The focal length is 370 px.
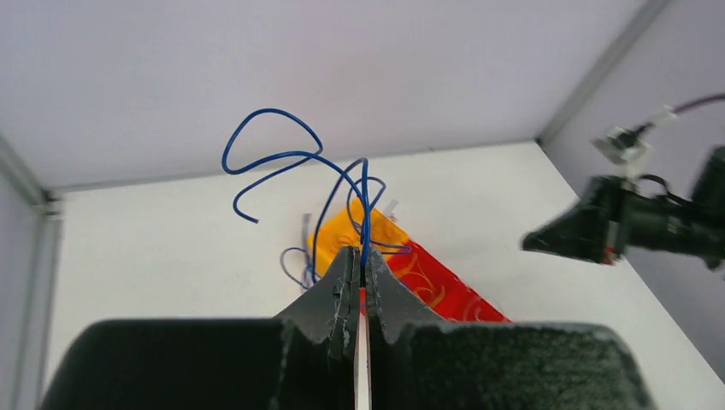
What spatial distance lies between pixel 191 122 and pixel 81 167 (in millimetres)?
212

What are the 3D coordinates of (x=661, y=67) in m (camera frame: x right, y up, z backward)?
(0.593, 0.283, -0.740)

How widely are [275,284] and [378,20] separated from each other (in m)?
0.468

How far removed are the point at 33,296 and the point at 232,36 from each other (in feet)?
1.601

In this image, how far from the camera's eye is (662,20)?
72.4 cm

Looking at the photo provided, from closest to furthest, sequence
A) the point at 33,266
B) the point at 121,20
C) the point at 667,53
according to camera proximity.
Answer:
the point at 121,20 → the point at 33,266 → the point at 667,53

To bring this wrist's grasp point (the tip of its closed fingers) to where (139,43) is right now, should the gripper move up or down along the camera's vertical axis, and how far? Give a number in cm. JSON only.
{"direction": "up", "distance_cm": 24.6}

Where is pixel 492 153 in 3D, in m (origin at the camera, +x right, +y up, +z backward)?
(0.319, 0.140, -0.946)

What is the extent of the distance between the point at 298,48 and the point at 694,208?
56.1cm

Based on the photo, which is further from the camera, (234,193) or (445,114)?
(445,114)

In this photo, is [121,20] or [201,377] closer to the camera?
[201,377]

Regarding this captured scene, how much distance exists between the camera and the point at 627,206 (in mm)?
389

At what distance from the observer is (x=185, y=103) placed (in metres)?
0.610

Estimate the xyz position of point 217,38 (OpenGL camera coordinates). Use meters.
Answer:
(-0.219, 0.248, -0.536)

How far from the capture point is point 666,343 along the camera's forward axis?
28.38 inches

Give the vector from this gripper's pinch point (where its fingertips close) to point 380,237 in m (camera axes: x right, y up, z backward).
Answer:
(0.027, -0.037, -0.563)

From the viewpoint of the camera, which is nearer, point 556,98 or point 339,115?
point 339,115

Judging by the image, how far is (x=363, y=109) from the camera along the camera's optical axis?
2.469 ft

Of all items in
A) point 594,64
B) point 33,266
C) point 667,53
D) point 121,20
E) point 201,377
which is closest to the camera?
point 201,377

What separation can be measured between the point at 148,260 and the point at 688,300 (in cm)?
103.6

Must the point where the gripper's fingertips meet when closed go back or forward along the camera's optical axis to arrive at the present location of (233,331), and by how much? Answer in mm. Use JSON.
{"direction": "back", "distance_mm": 116}

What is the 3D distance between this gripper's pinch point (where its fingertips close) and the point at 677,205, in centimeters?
41.1

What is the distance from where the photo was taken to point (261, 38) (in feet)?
1.831

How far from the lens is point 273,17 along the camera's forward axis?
1.759ft

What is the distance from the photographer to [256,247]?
664 millimetres

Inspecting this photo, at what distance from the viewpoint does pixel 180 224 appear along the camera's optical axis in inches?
26.00

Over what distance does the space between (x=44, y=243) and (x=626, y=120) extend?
3.801 feet
